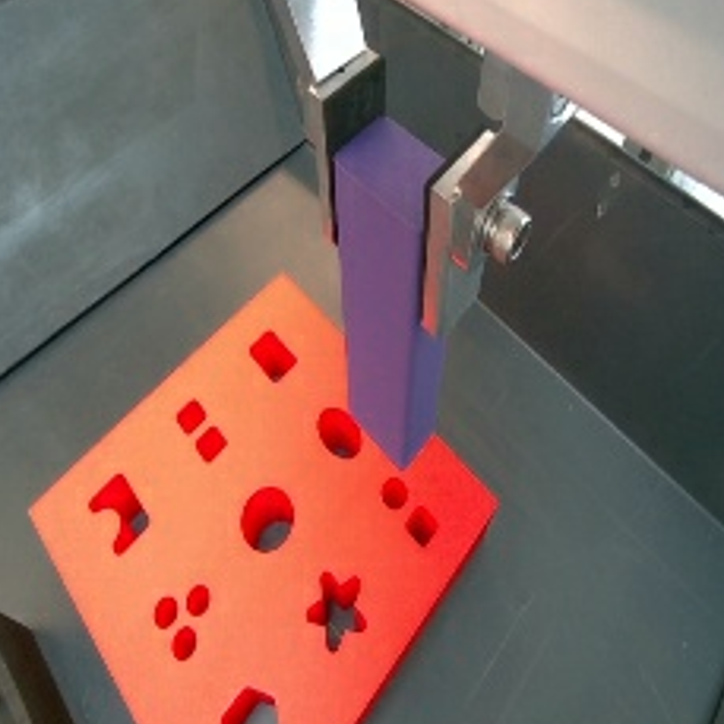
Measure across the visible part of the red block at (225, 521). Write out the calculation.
True size ≈ 22.7 cm
Endpoints: (128, 419), (380, 685)
Apparent size = √((380 − 128)² + (685 − 419)²) = 366 px
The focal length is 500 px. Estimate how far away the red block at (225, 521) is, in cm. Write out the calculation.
Distance = focal length × true size / apparent size = 500 × 22.7 / 366 = 31.0 cm
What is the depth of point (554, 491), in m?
0.396
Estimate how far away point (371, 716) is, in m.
0.325
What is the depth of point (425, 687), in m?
0.333
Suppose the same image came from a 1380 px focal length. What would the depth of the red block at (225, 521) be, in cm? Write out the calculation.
Distance = focal length × true size / apparent size = 1380 × 22.7 / 366 = 85.6 cm
